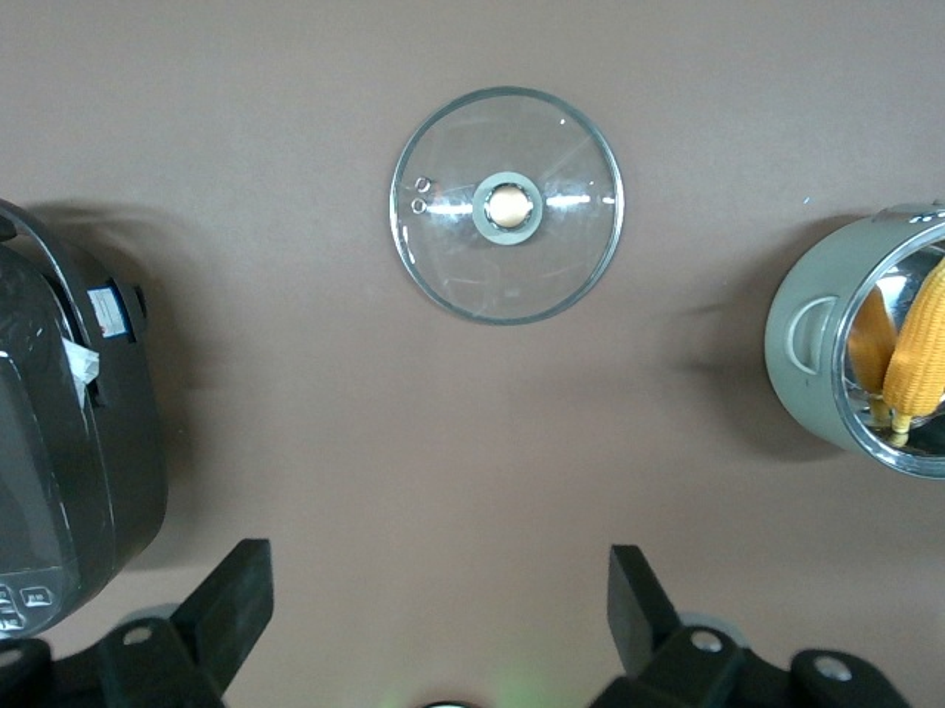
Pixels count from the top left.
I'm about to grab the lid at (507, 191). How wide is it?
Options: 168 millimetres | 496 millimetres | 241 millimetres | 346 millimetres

241 millimetres

